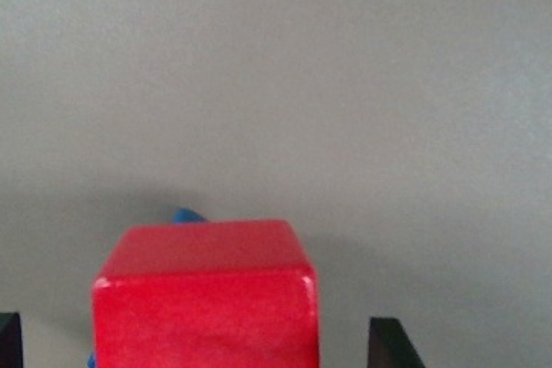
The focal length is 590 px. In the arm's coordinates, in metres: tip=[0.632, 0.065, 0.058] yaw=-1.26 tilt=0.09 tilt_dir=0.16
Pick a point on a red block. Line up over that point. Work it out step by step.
Red block: at (203, 306)
Where the gripper would land: (201, 331)
Gap right in the picture ≈ 0.003 m
Gap up in the picture ≈ 0.018 m
Picture right, in the arm's axes = (cos(yaw), sin(yaw)) = (cos(-1.26), sin(-1.26)) = (0.306, -0.952)
Picture up, in the arm's axes = (-sin(yaw), cos(yaw)) = (0.952, 0.306)
Move = gap right · picture right + gap up · picture up = 0.003 · (0.306, -0.952) + 0.018 · (0.952, 0.306) = (0.018, 0.003) m
Target = tip + move = (0.632, 0.065) + (0.018, 0.003) = (0.650, 0.068) m
Distance to move = √(0.018² + 0.003²) = 0.018 m
Lined up before moving (within 0.02 m)? 0.018 < 0.02, so yes
